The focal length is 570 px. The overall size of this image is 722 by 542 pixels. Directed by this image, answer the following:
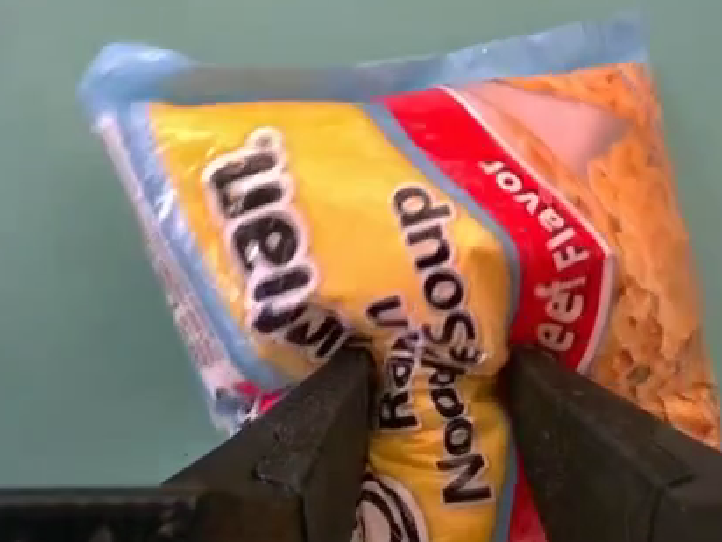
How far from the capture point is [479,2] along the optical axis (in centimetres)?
14.0

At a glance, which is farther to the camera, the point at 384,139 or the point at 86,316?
the point at 86,316

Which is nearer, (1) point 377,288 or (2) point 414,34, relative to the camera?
(1) point 377,288

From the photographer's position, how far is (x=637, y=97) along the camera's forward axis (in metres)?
0.112

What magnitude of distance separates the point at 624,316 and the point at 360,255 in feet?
0.163

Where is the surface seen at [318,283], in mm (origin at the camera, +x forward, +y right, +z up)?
(93, -7, -2)

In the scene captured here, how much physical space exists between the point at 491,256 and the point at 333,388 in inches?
1.29

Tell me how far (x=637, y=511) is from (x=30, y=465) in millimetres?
132

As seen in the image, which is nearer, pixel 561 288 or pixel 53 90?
pixel 561 288

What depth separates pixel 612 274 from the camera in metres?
0.098

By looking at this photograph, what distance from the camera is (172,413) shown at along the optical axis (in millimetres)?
136

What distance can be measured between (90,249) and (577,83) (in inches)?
4.49

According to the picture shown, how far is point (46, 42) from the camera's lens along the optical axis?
0.136 meters

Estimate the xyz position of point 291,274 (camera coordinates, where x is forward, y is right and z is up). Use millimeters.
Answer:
(95, -11, -1)

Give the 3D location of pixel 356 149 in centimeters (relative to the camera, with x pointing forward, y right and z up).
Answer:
(9.8, -0.1, 2.1)

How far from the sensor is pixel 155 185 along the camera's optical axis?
4.06 inches

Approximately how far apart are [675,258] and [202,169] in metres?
0.090

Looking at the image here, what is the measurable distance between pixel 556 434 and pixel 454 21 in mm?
104

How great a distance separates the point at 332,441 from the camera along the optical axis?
73 millimetres

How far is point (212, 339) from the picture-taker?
10.2 cm

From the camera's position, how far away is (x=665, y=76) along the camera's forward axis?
0.142m
